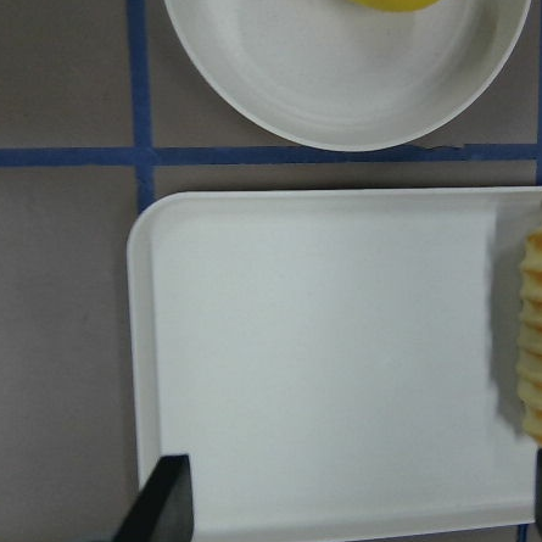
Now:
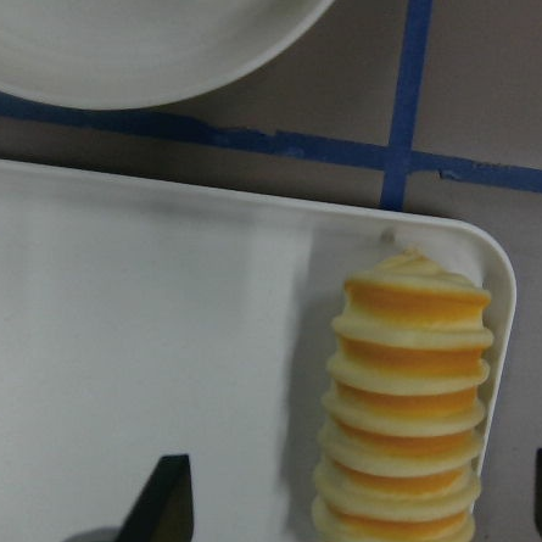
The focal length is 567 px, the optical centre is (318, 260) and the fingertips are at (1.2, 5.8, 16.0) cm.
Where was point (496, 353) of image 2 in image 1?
out of view
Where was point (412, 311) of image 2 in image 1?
out of view
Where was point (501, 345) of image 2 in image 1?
out of view
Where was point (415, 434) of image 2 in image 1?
out of view
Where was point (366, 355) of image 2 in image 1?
out of view
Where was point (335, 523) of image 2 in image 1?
out of view
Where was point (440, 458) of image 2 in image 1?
out of view
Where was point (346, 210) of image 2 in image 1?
[517, 189]
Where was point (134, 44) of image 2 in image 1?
[375, 104]
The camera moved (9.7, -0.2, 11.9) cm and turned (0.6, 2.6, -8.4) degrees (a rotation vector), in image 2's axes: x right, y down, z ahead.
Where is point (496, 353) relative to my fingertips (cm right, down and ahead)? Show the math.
In image 1: out of view, so can't triangulate
Depth ≈ 24.1 cm
Right of the camera = (x - centre x) × depth / focal length = (496 - 318) × 24.1 / 567 = 7.6 cm
Down from the camera = (y - centre y) × depth / focal length = (353 - 260) × 24.1 / 567 = 4.0 cm
From the fingertips = (right, down, depth) - fingertips = (7.6, 4.0, 24.1) - (1.2, 5.8, 16.0) = (6.4, -1.8, 8.1) cm
Would the fingertips close on that exact spot? no
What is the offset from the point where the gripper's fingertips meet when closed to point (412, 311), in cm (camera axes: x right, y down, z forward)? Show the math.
In image 1: out of view, so can't triangulate
Depth ≈ 20.3 cm
Right of the camera = (x - centre x) × depth / focal length = (412 - 318) × 20.3 / 567 = 3.4 cm
Down from the camera = (y - centre y) × depth / focal length = (311 - 260) × 20.3 / 567 = 1.8 cm
From the fingertips = (right, down, depth) - fingertips = (3.4, 1.8, 20.3) - (1.2, 5.8, 16.0) = (2.2, -4.0, 4.3) cm
Would the fingertips close on that exact spot? no
